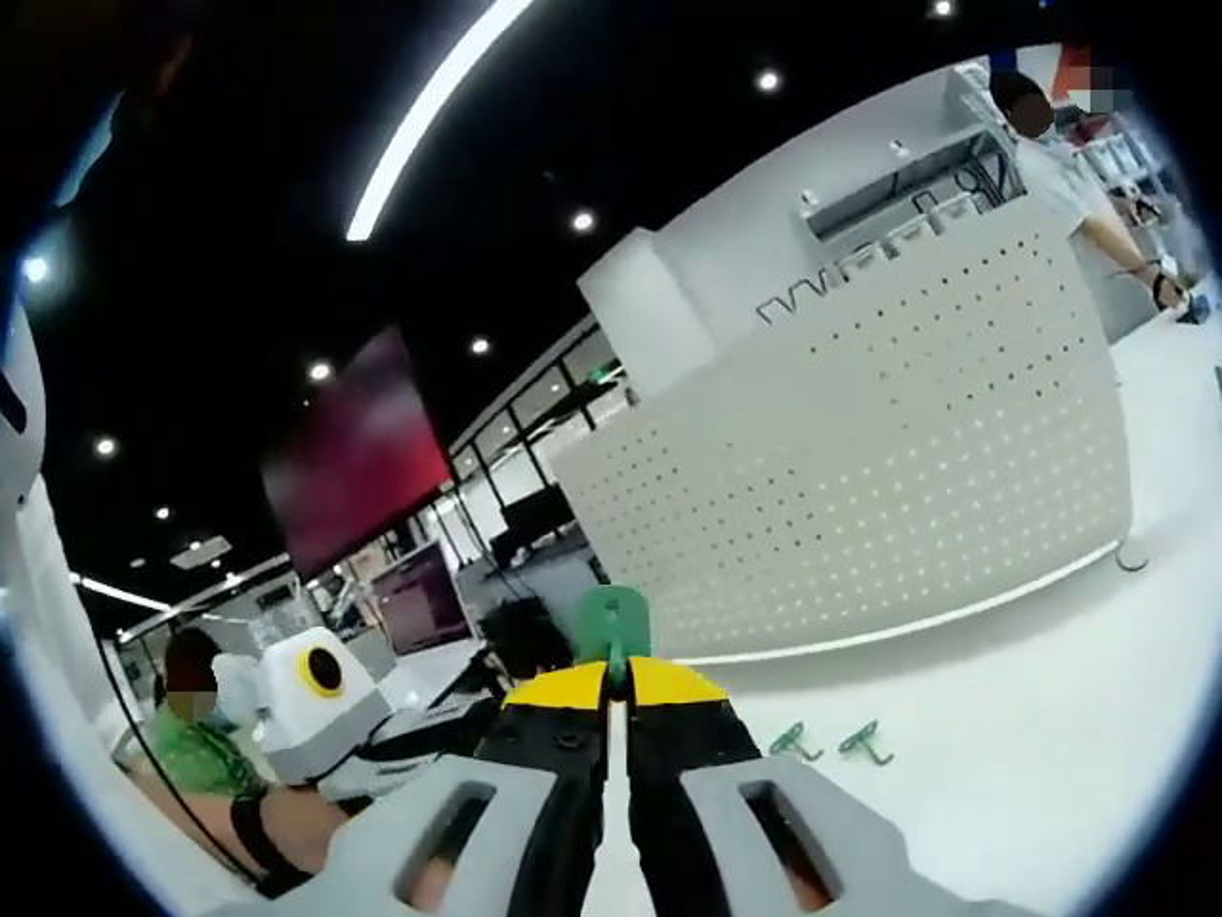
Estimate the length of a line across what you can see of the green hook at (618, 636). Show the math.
Actual span ≈ 2.7 cm
Edges: (571, 636), (650, 636)
Span in the image = 650 - 571 = 79 px
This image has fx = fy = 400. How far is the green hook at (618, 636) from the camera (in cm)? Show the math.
Distance from the camera = focal length · actual span / span in the image = 400 · 2.7 / 79 = 13.7 cm
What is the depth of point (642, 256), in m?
2.610
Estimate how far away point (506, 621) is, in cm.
256.6
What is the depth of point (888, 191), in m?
1.521
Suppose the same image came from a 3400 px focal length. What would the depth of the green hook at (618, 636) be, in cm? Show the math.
Distance from the camera = focal length · actual span / span in the image = 3400 · 2.7 / 79 = 116.2 cm
